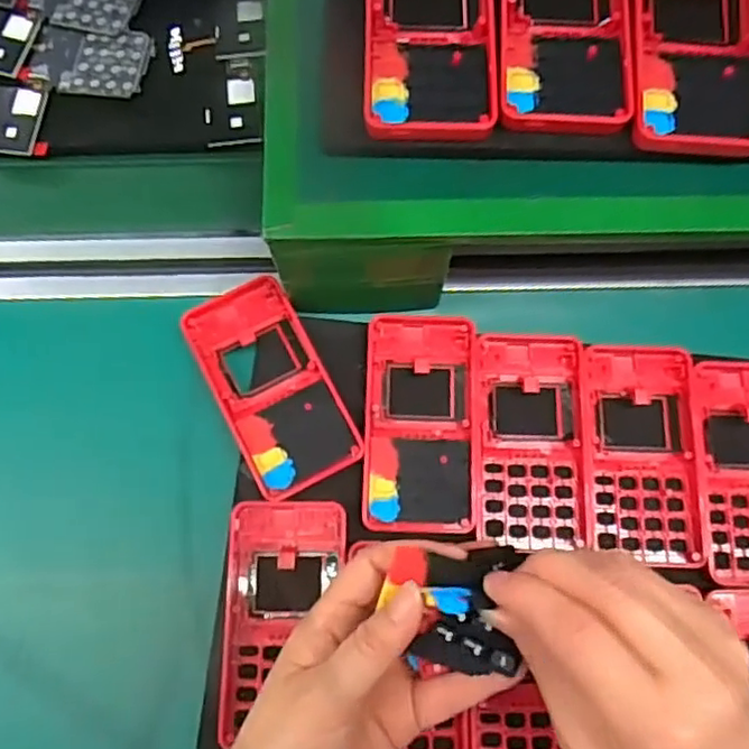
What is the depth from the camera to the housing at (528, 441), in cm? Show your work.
Opposite edges: (527, 335), (530, 550)
True span parallel to the image plane ≈ 12.1 cm
Span in the image = √((530 − 527)² + (550 − 335)²) = 215 px
Focal length ≈ 700 px
Distance from the camera = focal length × true span / span in the image = 700 × 12.1 / 215 = 39.4 cm
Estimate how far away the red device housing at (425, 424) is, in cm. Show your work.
Opposite edges: (420, 315), (417, 533)
True span parallel to the image plane ≈ 12.3 cm
Span in the image = √((420 − 417)² + (533 − 315)²) = 218 px
Distance from the camera = focal length × true span / span in the image = 700 × 12.3 / 218 = 39.5 cm
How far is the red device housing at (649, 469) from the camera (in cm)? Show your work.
Opposite edges: (641, 346), (652, 566)
True span parallel to the image plane ≈ 12.3 cm
Span in the image = √((652 − 641)² + (566 − 346)²) = 220 px
Distance from the camera = focal length × true span / span in the image = 700 × 12.3 / 220 = 39.1 cm
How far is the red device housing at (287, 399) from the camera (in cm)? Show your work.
Opposite edges: (225, 292), (319, 481)
True span parallel to the image plane ≈ 12.0 cm
Span in the image = √((319 − 225)² + (481 − 292)²) = 211 px
Distance from the camera = focal length × true span / span in the image = 700 × 12.0 / 211 = 39.8 cm
